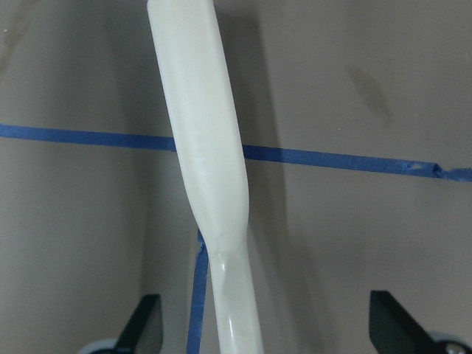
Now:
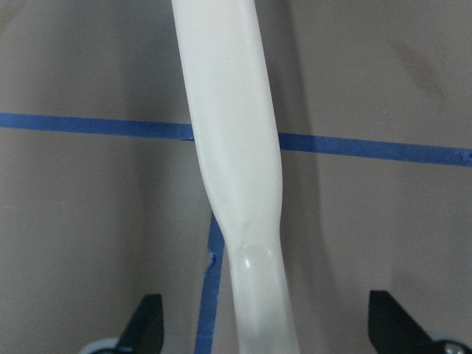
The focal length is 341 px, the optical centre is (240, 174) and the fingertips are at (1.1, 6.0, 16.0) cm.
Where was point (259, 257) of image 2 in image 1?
[231, 262]
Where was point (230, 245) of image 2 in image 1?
[209, 251]
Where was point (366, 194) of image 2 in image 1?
[324, 197]
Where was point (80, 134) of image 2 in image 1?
[87, 145]
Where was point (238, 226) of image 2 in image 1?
[215, 236]
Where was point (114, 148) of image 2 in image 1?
[117, 158]
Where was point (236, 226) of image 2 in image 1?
[213, 236]
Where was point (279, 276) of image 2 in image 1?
[247, 280]
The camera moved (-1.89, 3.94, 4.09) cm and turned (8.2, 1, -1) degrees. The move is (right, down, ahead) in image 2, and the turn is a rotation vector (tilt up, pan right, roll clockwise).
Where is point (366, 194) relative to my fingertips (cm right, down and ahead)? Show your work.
Match in image 1: (324, 197)
Lens distortion: small
Without the rotation = (324, 197) rotated by (-8.2, -1, 1) degrees = (319, 248)
Disparity in y = 248 − 194 = 54 px
Pixels from centre = 248 − 174 = 74 px
Depth = (focal length × move down − pixels from centre × move ahead) ÷ disparity = (341 × 3.94 − 74 × 4.09) ÷ 54 = (1343.54 − 302.66) ÷ 54 = 1040.88 ÷ 54 = 19.3 cm
Right of the camera = (x − centre x) × depth ÷ focal length = (366 − 240) × 19.3 ÷ 341 = 7.1 cm
Down from the camera = (y − centre y) × depth ÷ focal length = (194 − 174) × 19.3 ÷ 341 = 1.1 cm
Offset = (right, down, depth) − fingertips = (7.1, 1.1, 19.3) − (1.1, 6.0, 16.0) = (6.0, -4.9, 3.3) cm
Between the fingers? no
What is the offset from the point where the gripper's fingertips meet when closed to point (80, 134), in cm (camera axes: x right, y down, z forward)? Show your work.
Match in image 1: (87, 145)
Lens distortion: small
Without the rotation = (87, 145) rotated by (-8.2, -1, 1) degrees = (80, 191)
Disparity in y = 191 − 134 = 57 px
Pixels from centre = 191 − 174 = 17 px
Depth = (focal length × move down − pixels from centre × move ahead) ÷ disparity = (341 × 3.94 − 17 × 4.09) ÷ 57 = (1343.54 − 69.53) ÷ 57 = 1274.01 ÷ 57 = 22.4 cm
Right of the camera = (x − centre x) × depth ÷ focal length = (80 − 240) × 22.4 ÷ 341 = -10.5 cm
Down from the camera = (y − centre y) × depth ÷ focal length = (134 − 174) × 22.4 ÷ 341 = -2.6 cm
Offset = (right, down, depth) − fingertips = (-10.5, -2.6, 22.4) − (1.1, 6.0, 16.0) = (-11.6, -8.6, 6.4) cm
Between the fingers? no
